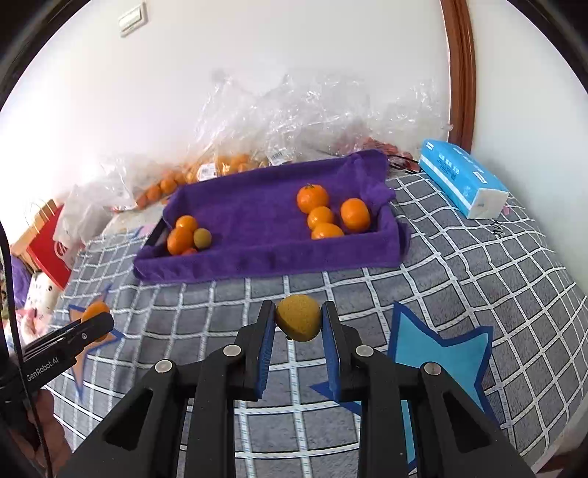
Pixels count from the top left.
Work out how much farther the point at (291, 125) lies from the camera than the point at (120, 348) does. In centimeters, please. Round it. The gap is 18 cm.
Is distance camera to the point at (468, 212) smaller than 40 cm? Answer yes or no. yes
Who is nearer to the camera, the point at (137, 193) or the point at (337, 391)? I'd say the point at (337, 391).
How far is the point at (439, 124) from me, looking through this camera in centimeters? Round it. Its depth is about 36 cm.
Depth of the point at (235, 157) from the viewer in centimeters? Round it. Close to 44 cm.
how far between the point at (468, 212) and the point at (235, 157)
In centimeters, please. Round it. Estimated: 44 cm.
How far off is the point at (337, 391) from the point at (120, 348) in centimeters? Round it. Somewhere around 26 cm.
